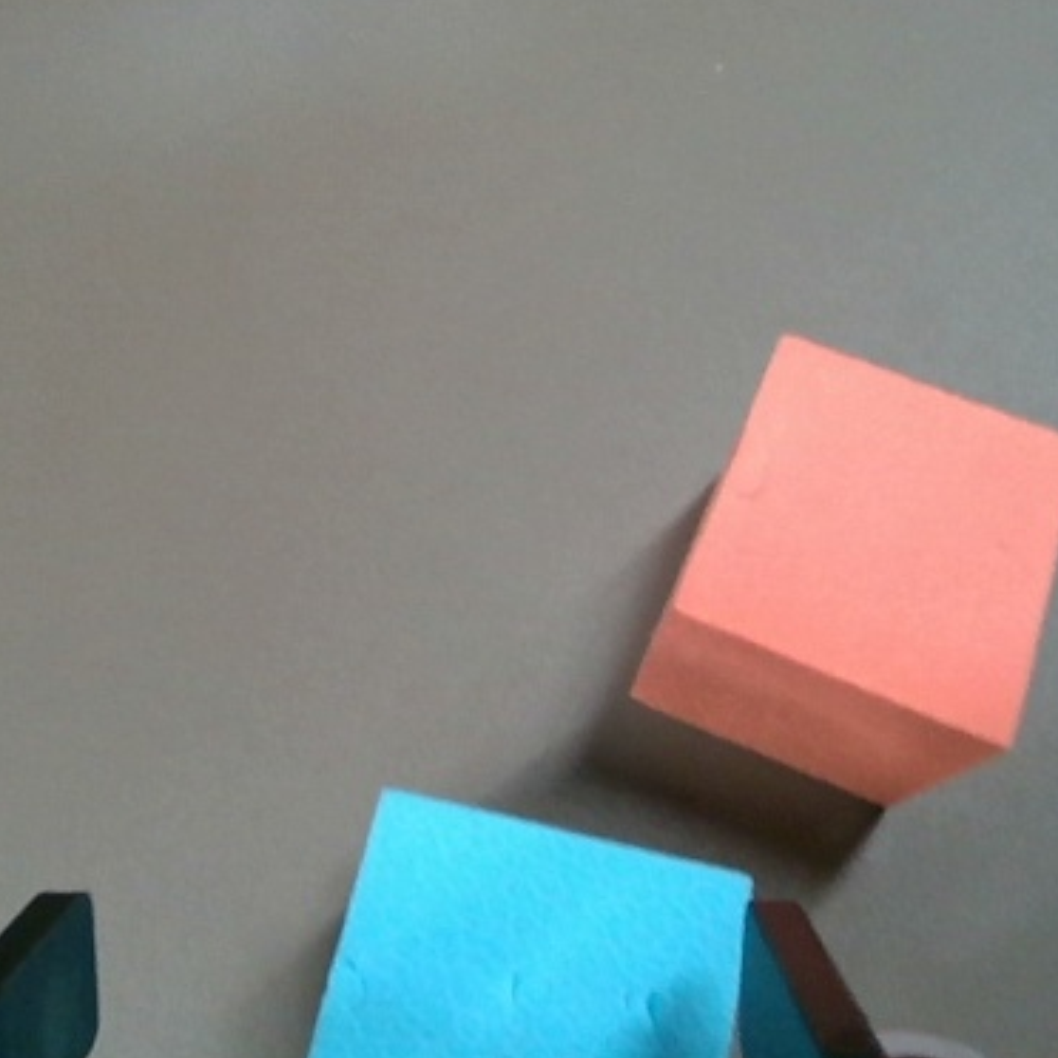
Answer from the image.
Prompt: Width of the orange block located at [851, 627] greater than 9 cm? Answer yes or no.
Response: no

Prompt: How far is the light blue block located at [521, 1053] from the orange block located at [851, 627]?
Response: 8.7 cm

